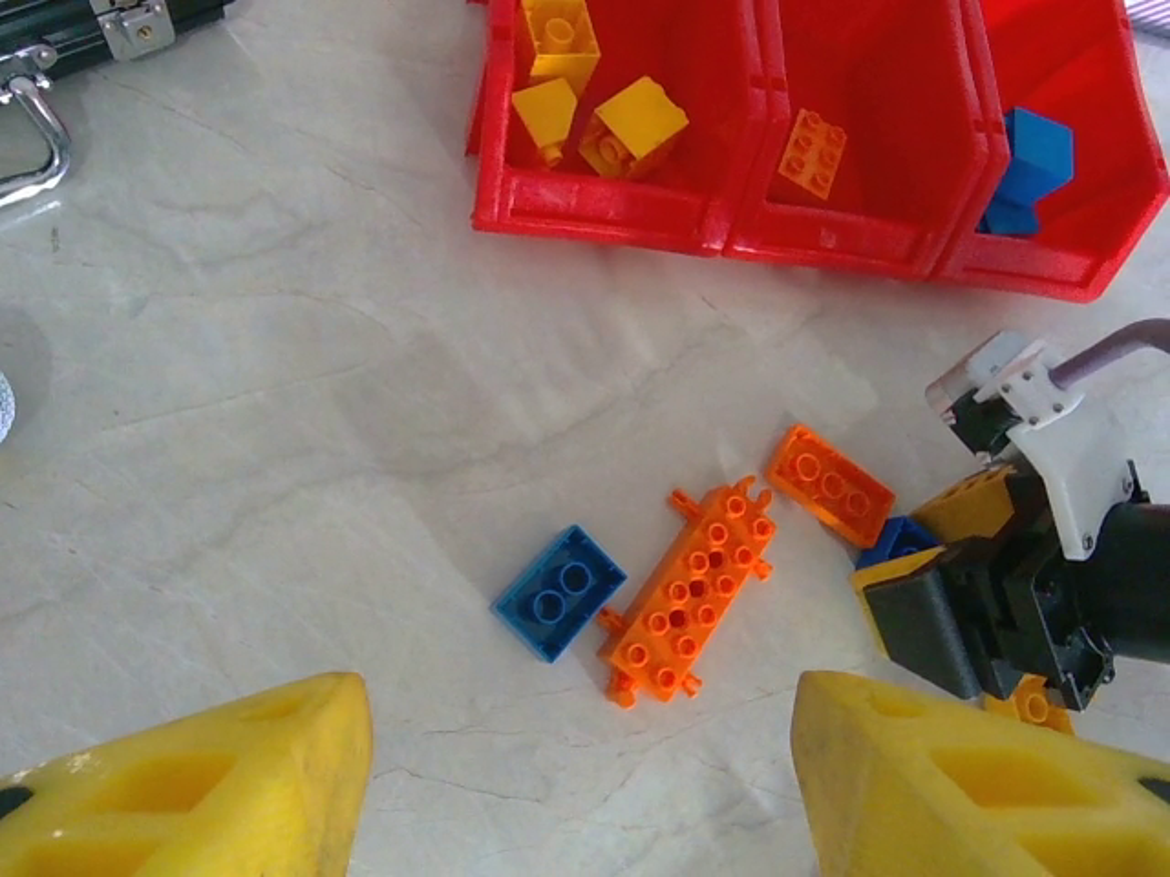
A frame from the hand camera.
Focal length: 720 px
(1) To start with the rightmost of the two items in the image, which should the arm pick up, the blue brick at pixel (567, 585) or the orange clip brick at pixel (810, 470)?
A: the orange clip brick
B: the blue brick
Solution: A: the orange clip brick
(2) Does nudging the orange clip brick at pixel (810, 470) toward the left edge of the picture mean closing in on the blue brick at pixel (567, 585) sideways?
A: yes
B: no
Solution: A: yes
